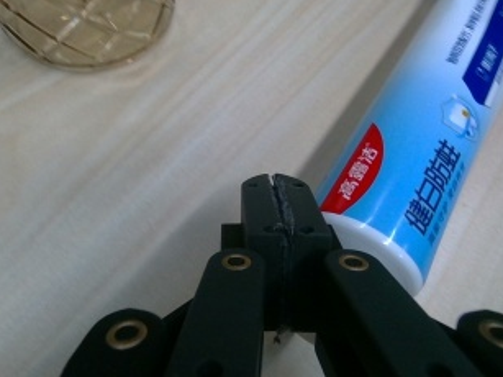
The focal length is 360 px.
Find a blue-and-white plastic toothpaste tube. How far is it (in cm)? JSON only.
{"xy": [389, 190], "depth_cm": 10.7}
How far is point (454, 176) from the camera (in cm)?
11.5
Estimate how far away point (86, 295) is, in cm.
11.0
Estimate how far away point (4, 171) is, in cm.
12.2
